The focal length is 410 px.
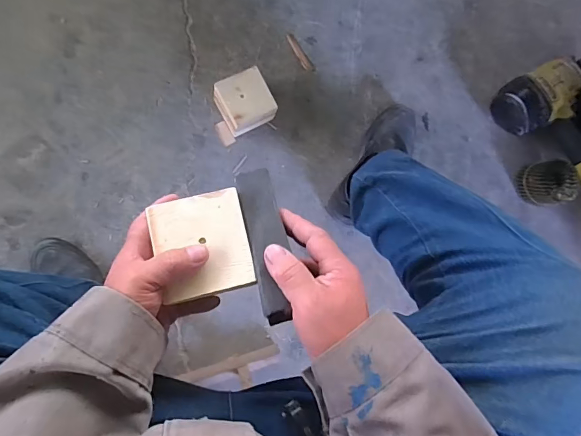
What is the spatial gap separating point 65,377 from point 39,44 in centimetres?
70.1

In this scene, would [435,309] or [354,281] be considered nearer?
[354,281]

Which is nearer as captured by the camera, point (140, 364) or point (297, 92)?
point (140, 364)

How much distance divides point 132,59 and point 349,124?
45.8 centimetres

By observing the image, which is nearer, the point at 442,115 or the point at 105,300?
the point at 105,300

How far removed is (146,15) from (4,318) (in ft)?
2.194

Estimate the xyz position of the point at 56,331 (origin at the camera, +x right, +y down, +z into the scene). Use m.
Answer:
(-0.181, 0.088, 0.305)

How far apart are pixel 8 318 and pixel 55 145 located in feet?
1.610

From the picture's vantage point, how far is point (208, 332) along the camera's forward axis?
0.751 m

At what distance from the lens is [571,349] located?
38.3cm

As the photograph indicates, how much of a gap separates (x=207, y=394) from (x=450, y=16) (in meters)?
0.943

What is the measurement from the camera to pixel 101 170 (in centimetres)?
74.7

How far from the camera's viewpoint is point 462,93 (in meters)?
0.920

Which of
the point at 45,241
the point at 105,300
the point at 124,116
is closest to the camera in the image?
the point at 105,300

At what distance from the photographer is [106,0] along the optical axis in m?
0.782

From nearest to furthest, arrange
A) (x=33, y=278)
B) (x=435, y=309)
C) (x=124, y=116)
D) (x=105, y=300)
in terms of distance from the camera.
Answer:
(x=105, y=300), (x=435, y=309), (x=33, y=278), (x=124, y=116)

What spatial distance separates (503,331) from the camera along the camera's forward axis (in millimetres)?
400

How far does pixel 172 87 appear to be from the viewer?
31.18 inches

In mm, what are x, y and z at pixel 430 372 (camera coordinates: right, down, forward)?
(116, 128, 342)

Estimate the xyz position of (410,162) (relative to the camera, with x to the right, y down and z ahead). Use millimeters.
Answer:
(212, -99, 730)

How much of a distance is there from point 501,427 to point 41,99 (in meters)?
0.860

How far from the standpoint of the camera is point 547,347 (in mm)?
387

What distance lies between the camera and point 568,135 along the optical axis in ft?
2.963
